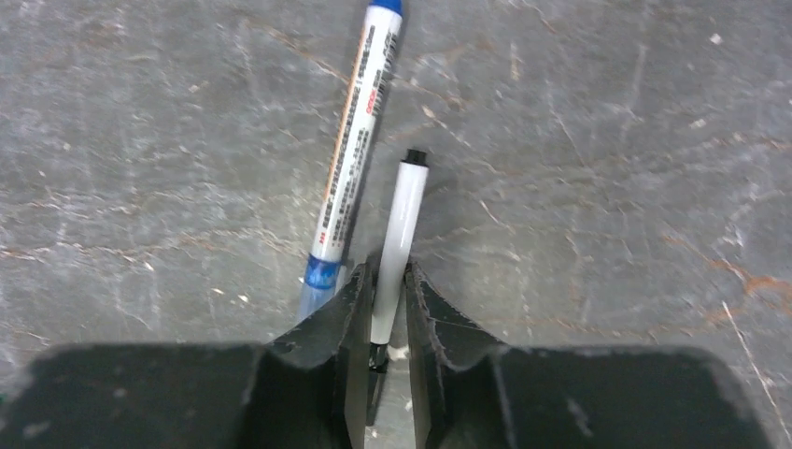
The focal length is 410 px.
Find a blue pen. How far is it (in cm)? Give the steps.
Position in the image: (370, 79)
Edges: (334, 156), (365, 163)
Size in pixels = sqrt((365 - 334)**2 + (163 - 156)**2) = 32 px
True size ~ 1.1 cm
Depth = focal length * true size / size in pixels = 410 * 1.1 / 32 = 14.1 cm
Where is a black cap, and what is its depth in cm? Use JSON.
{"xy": [417, 156], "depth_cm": 14.4}
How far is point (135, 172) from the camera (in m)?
0.155
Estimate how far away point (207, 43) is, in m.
0.145
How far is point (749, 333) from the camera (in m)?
0.148
